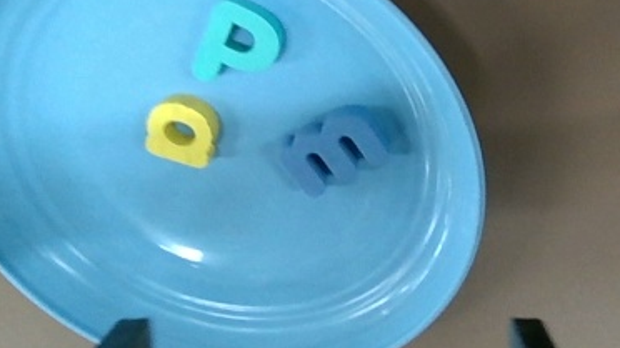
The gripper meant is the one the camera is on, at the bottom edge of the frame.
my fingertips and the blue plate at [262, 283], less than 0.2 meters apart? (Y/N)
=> Y.
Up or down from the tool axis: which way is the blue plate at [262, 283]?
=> Down.
